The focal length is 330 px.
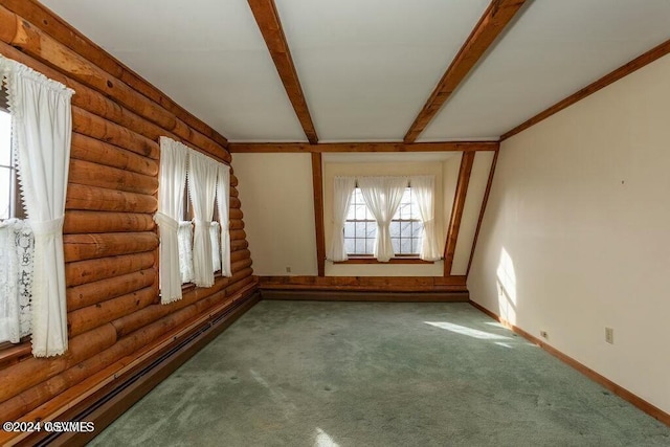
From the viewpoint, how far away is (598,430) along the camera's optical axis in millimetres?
2250

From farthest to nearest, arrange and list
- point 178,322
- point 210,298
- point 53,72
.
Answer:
point 210,298 → point 178,322 → point 53,72

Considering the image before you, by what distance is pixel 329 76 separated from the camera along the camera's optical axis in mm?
2779

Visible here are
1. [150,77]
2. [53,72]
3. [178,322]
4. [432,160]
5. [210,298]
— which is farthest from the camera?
[432,160]

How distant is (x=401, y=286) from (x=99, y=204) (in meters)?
5.00

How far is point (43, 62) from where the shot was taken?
6.53ft

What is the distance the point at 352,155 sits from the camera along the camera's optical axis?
546 cm

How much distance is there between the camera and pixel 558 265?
3.52 m

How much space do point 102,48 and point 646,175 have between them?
4.19m

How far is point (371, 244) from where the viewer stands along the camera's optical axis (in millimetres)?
6371

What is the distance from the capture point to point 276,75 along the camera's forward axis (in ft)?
9.10

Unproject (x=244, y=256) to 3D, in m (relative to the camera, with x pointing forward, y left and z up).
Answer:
(5.83, 1.61, -0.60)

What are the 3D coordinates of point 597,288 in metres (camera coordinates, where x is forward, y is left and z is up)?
(2.98, -2.39, -0.59)

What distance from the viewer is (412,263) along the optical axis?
243 inches

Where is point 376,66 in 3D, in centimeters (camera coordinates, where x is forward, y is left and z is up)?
(261, -33, 125)

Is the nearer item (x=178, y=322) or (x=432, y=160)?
(x=178, y=322)

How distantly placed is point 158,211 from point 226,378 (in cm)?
169

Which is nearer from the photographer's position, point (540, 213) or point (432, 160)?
point (540, 213)

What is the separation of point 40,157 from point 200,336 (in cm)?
249

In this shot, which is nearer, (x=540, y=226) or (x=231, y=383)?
(x=231, y=383)

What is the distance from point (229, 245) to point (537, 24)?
4.27 meters

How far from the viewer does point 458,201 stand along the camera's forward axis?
5312 millimetres

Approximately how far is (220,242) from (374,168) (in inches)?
120
